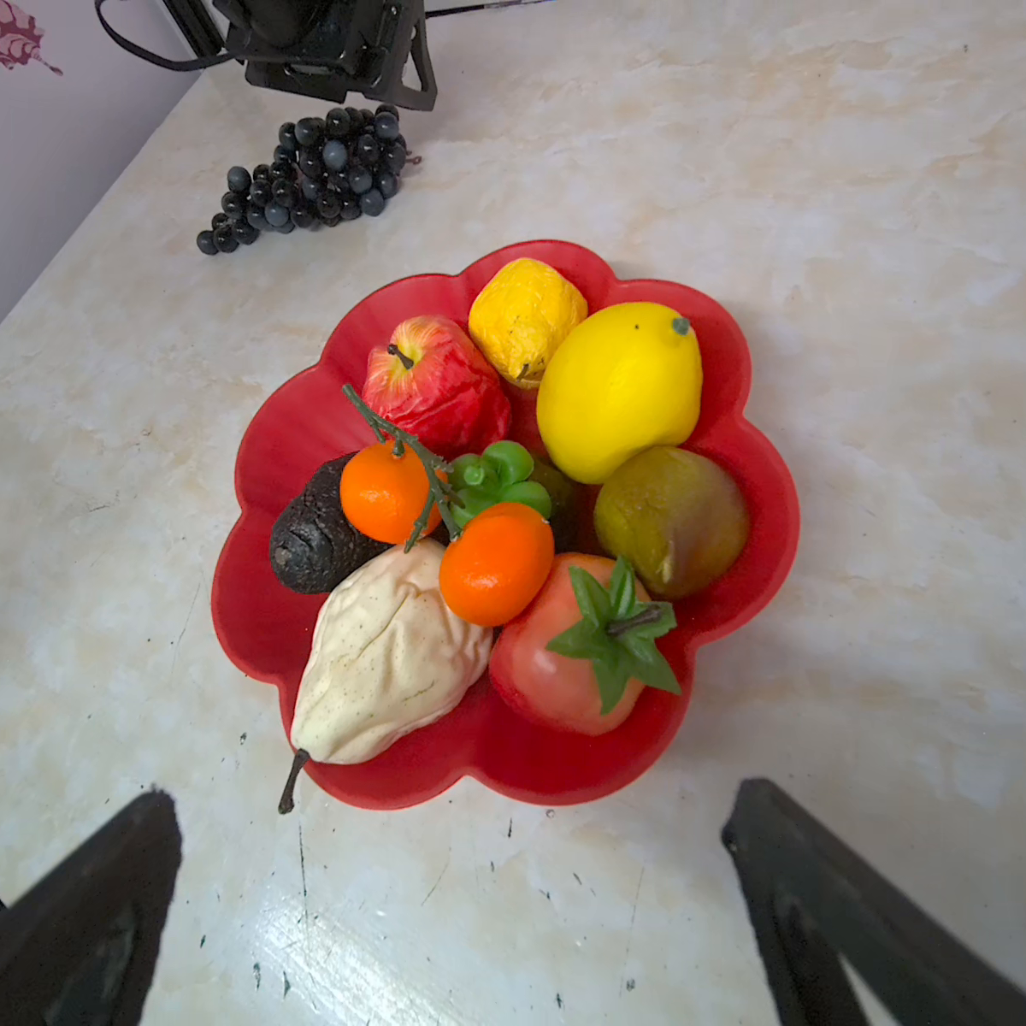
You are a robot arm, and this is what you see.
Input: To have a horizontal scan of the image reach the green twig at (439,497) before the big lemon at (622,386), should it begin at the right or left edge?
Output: left
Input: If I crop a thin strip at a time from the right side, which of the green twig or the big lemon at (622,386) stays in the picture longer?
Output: the green twig
